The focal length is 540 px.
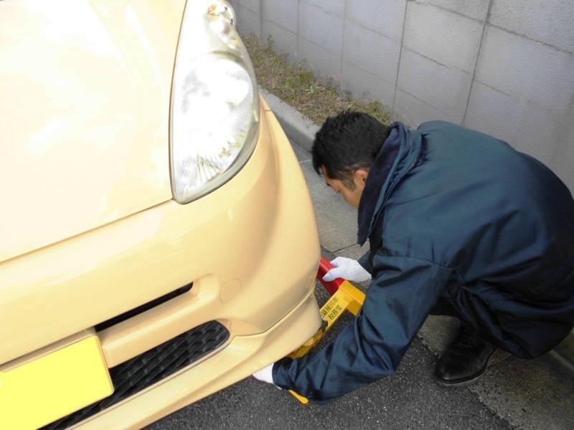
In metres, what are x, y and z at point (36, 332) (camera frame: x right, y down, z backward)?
(-0.49, 0.23, -1.05)

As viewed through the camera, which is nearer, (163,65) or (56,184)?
(56,184)

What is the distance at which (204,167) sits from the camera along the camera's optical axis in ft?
4.11

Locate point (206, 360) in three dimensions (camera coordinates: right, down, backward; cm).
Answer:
(-20, 37, -138)

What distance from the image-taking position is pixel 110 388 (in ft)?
3.88

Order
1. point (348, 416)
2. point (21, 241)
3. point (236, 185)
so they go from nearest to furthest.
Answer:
1. point (21, 241)
2. point (236, 185)
3. point (348, 416)

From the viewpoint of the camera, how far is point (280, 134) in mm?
1550

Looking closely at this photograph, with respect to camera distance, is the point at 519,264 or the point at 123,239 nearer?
the point at 123,239

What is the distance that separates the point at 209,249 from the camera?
119cm

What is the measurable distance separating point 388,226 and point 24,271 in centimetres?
84

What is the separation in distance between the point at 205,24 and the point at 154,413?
103cm

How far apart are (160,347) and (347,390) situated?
0.51 metres

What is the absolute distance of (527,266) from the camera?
143cm

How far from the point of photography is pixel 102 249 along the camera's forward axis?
109cm

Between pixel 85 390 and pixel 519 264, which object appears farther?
pixel 519 264

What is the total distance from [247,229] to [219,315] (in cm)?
22

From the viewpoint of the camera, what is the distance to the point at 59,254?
1064mm

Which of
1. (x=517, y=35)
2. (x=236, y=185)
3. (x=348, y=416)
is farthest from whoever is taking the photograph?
(x=517, y=35)

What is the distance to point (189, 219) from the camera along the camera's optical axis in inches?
46.0

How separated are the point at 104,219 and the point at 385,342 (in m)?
0.73

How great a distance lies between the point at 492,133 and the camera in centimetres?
255

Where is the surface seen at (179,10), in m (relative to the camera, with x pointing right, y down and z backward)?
(-0.30, -0.57, -1.51)

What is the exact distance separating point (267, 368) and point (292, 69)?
8.79 ft
